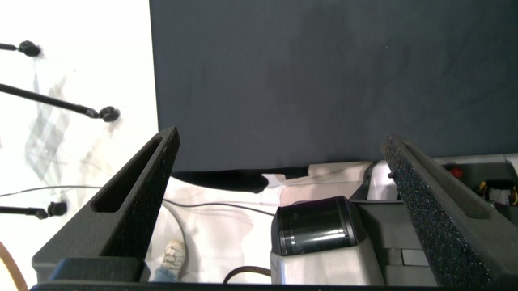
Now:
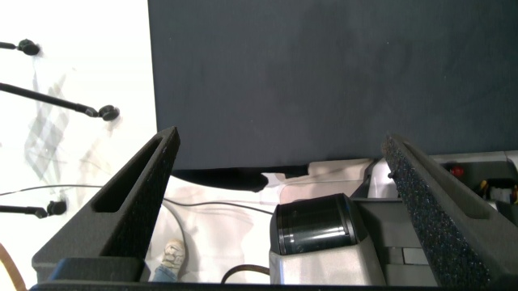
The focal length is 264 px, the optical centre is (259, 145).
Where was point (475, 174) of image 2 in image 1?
[474, 175]
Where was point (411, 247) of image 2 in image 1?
[410, 249]
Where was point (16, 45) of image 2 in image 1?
[17, 47]
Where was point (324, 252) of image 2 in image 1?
[324, 253]
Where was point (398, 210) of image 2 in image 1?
[397, 212]
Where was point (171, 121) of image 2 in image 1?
[173, 123]
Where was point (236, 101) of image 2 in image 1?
[237, 104]
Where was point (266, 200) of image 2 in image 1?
[266, 201]
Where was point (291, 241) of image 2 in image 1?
[292, 243]
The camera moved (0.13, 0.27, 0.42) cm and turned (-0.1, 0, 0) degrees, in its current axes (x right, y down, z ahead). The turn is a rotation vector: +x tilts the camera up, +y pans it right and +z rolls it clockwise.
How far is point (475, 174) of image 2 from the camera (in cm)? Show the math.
Same point in image 1: (474, 175)
Lens distortion: small
Corrected for the turn = (474, 175) rotated by (0.1, 0, 0) degrees = (474, 175)
Disparity in x = 474 − 475 = -1 px, too small to triangulate
Depth ≈ 71.6 cm
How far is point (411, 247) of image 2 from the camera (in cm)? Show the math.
Same point in image 1: (410, 249)
Lens distortion: small
Corrected for the turn = (410, 249) rotated by (0.1, 0, 0) degrees = (410, 248)
Disparity in x = 410 − 411 = -1 px, too small to triangulate
Depth ≈ 32.7 cm
